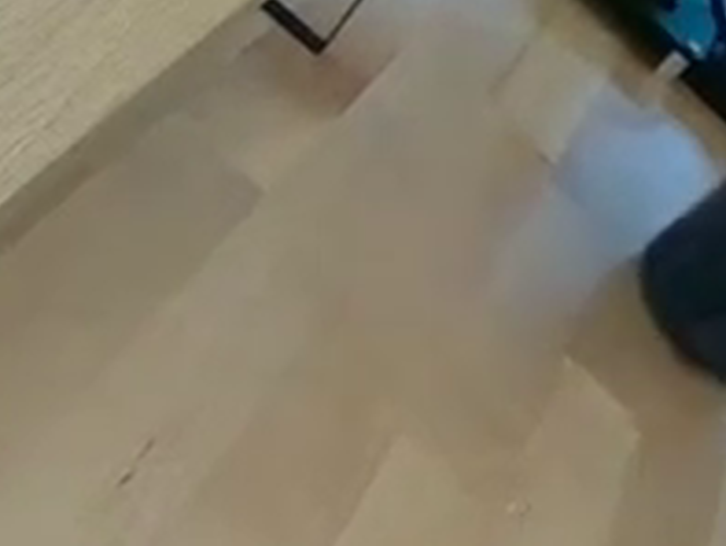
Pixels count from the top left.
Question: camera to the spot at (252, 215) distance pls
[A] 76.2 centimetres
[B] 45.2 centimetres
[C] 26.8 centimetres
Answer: [B] 45.2 centimetres

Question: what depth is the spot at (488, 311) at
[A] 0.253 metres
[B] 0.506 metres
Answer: [B] 0.506 metres

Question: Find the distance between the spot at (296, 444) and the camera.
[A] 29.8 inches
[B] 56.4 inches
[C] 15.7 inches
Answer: [C] 15.7 inches

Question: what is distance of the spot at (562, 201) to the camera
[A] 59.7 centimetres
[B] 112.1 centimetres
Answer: [A] 59.7 centimetres

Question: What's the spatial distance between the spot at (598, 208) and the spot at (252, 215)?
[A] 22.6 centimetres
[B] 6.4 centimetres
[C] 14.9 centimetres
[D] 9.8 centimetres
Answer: [A] 22.6 centimetres

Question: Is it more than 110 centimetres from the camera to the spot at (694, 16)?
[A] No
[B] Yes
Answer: [A] No

